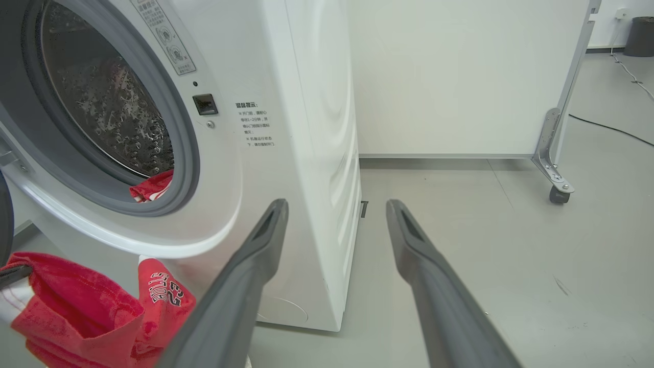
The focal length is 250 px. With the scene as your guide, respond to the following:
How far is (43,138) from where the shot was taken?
0.381 m

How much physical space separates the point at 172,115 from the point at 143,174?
26.6cm

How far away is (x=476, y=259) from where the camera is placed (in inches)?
24.23

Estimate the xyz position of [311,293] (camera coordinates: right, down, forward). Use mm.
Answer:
(-21, 159, 417)

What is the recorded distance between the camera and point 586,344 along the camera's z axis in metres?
0.426

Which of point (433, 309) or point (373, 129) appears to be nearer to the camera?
point (433, 309)

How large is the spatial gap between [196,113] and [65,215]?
388 mm

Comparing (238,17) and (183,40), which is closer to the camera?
(238,17)

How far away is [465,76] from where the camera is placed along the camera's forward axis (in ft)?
2.343

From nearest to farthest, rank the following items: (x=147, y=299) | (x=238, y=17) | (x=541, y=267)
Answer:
(x=238, y=17), (x=147, y=299), (x=541, y=267)

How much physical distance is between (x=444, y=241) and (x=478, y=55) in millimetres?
518

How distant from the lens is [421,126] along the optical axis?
0.824 metres

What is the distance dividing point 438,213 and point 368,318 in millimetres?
407

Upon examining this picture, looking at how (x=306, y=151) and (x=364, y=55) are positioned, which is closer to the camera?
(x=306, y=151)

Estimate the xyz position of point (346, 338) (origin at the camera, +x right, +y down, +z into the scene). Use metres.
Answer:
(0.046, 0.287, 0.504)

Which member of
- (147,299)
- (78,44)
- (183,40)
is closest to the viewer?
(183,40)

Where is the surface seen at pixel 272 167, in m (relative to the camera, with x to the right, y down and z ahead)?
(-0.058, -0.034, 0.279)

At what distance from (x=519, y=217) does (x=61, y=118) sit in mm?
1072

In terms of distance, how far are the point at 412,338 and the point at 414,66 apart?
70.9 cm

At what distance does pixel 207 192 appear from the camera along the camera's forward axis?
35.0cm

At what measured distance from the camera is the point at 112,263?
1.608ft

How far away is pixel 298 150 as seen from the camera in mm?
270

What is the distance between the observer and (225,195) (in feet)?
1.125
